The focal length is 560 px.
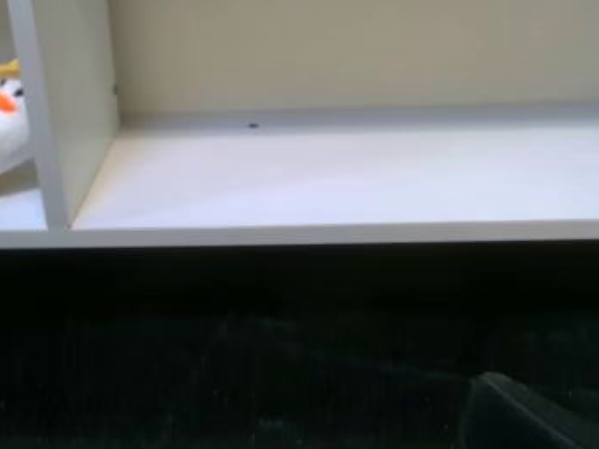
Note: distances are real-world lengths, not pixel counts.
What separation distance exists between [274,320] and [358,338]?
5.1 centimetres

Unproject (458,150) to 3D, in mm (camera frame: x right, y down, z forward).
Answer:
(111, -53, 424)

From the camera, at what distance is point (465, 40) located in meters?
0.479

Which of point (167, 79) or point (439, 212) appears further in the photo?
point (167, 79)

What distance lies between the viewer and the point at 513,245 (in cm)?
38.4

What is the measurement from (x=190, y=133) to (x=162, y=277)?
122 mm

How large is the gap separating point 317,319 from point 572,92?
1.036 ft

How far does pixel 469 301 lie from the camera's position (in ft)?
1.244

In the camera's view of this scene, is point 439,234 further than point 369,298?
No

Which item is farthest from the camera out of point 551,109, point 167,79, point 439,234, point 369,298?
point 551,109

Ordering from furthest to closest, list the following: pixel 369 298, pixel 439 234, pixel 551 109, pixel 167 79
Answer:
pixel 551 109 → pixel 167 79 → pixel 369 298 → pixel 439 234

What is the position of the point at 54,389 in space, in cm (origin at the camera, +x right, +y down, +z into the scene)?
(-13.8, 9.4, 30.1)

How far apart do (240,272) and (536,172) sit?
0.671ft

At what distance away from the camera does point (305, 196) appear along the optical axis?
35.2 cm

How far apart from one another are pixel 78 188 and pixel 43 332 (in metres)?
0.096

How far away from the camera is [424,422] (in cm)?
30.5

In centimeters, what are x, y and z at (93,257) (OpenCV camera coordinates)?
(-13.9, 2.3, 36.6)

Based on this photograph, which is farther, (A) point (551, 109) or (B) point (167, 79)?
(A) point (551, 109)

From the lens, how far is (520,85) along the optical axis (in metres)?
0.505

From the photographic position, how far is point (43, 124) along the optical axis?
276 mm

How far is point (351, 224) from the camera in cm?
32.6

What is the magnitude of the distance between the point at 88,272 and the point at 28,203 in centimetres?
7.1

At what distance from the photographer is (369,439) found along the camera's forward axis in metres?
0.294
